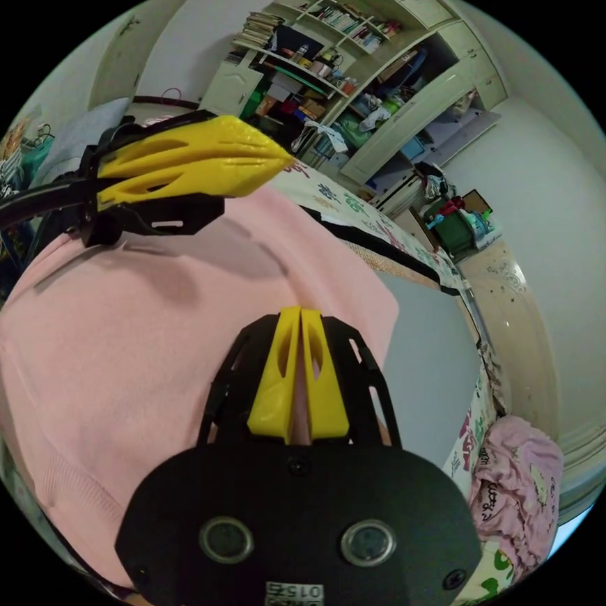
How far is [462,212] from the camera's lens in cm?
170.8

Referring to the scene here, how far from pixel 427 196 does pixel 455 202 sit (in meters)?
0.381

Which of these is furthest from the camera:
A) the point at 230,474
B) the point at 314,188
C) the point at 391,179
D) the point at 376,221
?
the point at 391,179

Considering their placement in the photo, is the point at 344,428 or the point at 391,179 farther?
the point at 391,179

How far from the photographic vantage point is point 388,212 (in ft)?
7.926

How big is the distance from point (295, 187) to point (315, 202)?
0.080m

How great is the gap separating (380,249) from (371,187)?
3255mm

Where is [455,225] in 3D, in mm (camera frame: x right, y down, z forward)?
(1795, -941, 1807)

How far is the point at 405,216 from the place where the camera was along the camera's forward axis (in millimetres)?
2102

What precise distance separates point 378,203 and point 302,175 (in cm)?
254.5

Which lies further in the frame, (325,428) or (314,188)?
(314,188)

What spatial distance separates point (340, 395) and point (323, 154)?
3.171 metres

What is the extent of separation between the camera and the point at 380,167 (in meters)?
2.583

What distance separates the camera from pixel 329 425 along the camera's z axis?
5.8 centimetres

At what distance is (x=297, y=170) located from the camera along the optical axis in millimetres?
576

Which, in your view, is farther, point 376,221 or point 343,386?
point 376,221

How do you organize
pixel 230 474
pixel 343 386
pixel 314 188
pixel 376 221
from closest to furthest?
pixel 230 474
pixel 343 386
pixel 314 188
pixel 376 221

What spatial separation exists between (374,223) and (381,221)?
17.4cm

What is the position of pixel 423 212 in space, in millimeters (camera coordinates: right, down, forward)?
(1589, -1216, 2153)

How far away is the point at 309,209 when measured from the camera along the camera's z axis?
436 millimetres

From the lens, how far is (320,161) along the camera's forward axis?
7.705 ft

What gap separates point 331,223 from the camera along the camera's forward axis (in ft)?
1.535

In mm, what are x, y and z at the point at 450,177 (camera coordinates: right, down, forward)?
(2215, -1929, 2109)
